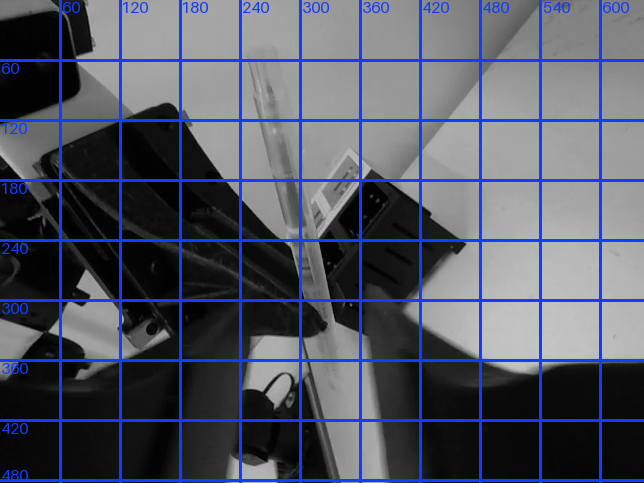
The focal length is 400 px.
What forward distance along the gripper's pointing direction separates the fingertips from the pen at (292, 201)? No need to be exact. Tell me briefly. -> 1 cm from the fingertips.
